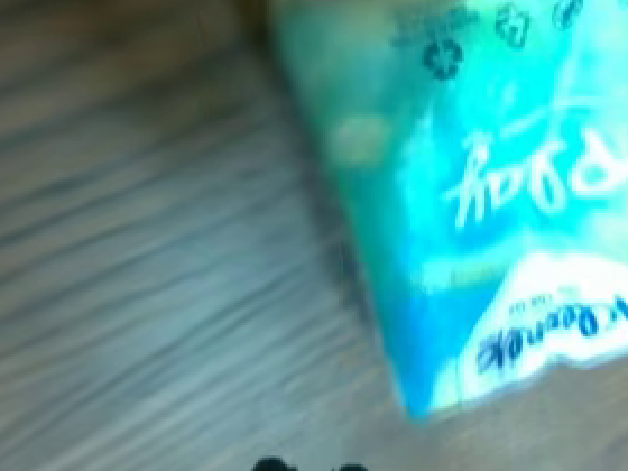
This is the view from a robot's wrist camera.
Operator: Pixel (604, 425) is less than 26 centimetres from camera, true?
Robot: yes
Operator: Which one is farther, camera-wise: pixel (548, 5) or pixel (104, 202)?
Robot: pixel (104, 202)
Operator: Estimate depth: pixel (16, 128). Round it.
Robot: about 11 centimetres
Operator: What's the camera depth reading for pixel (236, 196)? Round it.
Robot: about 12 centimetres
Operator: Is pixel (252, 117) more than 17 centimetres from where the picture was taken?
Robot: no
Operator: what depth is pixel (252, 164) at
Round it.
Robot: about 12 centimetres
